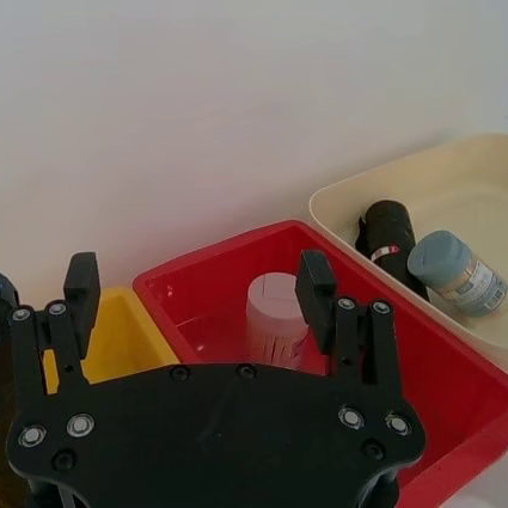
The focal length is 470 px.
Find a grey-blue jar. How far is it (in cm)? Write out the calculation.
Pixel: (456, 273)
Endpoints: (420, 242), (496, 311)
Size in the image = sqrt((496 - 420)**2 + (311 - 242)**2) = 103 px
Real size ~ 10.4 cm
Depth = focal length * real size / size in the image = 470 * 10.4 / 103 = 47.5 cm
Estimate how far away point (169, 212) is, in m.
0.46
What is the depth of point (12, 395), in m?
0.23
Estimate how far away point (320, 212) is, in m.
0.53
